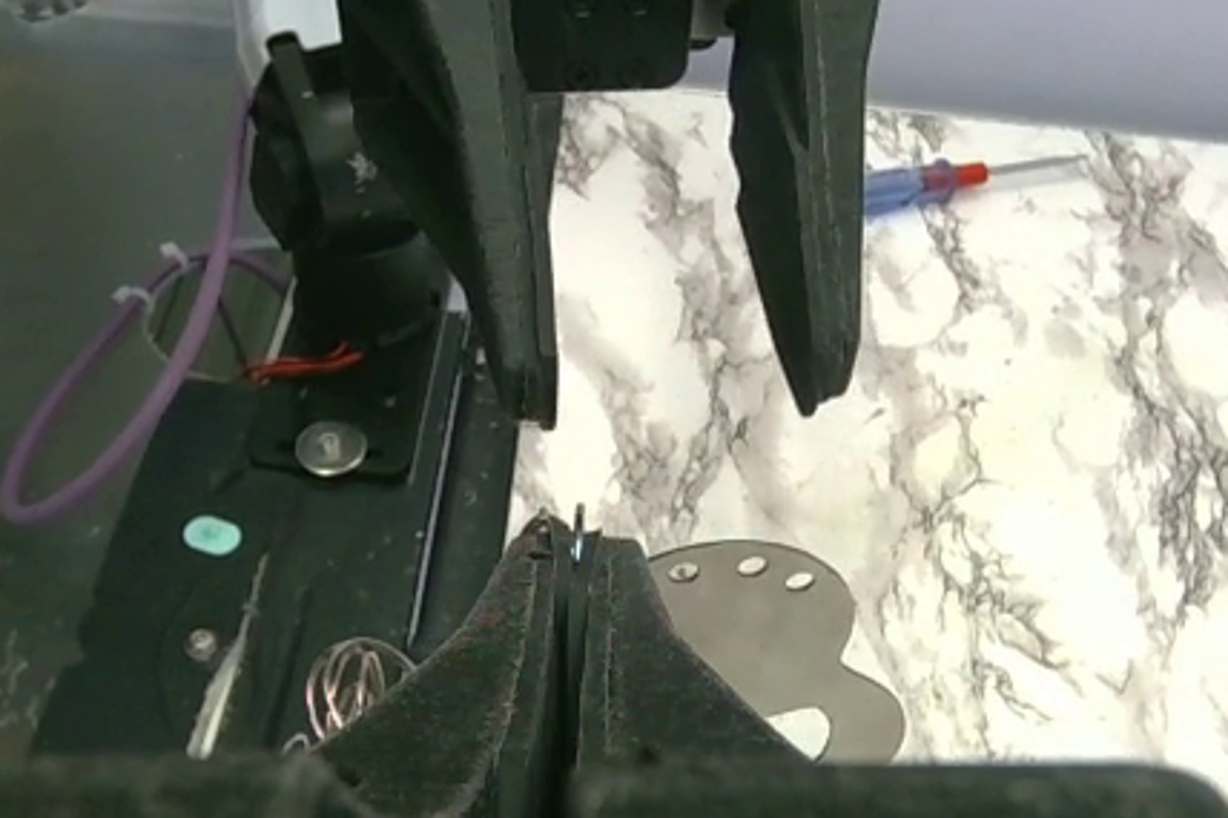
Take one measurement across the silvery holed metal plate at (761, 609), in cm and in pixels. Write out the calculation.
True size: about 11.0 cm
Edges: (700, 545), (899, 744)
Size in the image = sqrt((899 - 700)^2 + (744 - 545)^2) = 281 px
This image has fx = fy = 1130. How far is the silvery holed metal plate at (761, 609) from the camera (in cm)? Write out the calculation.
Distance from the camera = focal length * true size / size in the image = 1130 * 11.0 / 281 = 44.2 cm
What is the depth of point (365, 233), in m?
0.455
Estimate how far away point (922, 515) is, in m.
0.497
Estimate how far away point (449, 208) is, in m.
0.170
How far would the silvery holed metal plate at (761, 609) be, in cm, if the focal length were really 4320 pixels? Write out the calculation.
Distance from the camera = focal length * true size / size in the image = 4320 * 11.0 / 281 = 169.1 cm
